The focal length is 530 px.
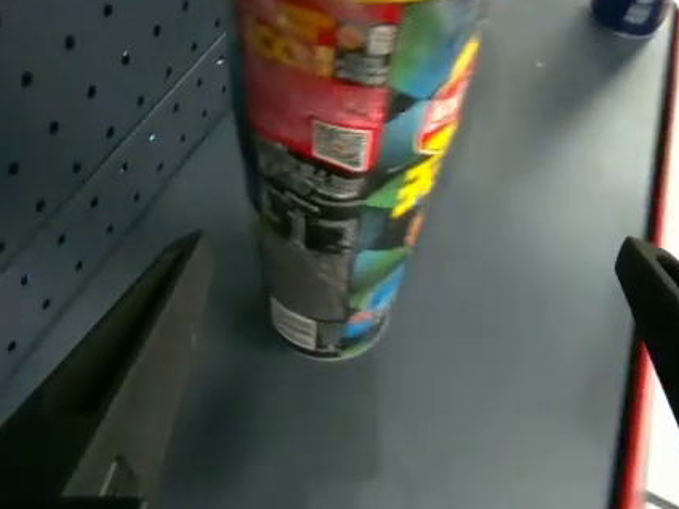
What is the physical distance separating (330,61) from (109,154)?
0.192 metres

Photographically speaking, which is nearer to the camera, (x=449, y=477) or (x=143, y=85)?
(x=449, y=477)

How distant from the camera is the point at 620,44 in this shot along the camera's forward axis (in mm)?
444

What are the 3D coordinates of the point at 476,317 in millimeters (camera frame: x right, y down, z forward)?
(78, 36, 290)

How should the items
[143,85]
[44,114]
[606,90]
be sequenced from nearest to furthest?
1. [44,114]
2. [143,85]
3. [606,90]

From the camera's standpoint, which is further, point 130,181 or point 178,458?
point 130,181

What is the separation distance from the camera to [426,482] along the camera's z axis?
0.241 metres

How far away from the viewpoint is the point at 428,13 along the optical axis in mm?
120

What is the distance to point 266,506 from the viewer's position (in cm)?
23.5

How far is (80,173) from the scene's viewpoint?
0.267m

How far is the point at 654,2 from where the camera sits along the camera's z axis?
0.421 meters

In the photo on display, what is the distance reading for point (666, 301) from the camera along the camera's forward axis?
103mm

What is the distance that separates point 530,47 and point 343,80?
0.367 meters

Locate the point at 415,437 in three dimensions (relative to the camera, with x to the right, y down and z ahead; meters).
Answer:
(0.038, 0.091, 0.253)

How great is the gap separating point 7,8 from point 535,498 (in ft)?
0.982

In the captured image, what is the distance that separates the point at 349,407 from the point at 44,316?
0.160 m

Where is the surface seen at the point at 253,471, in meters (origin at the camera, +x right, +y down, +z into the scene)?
(-0.039, 0.101, 0.243)

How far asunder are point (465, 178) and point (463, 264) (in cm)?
7.0

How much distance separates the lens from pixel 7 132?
0.731 feet

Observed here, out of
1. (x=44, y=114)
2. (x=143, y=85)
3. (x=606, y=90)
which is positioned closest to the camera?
(x=44, y=114)

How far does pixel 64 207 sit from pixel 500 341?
23.2 cm

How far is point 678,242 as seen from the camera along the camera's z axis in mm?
342
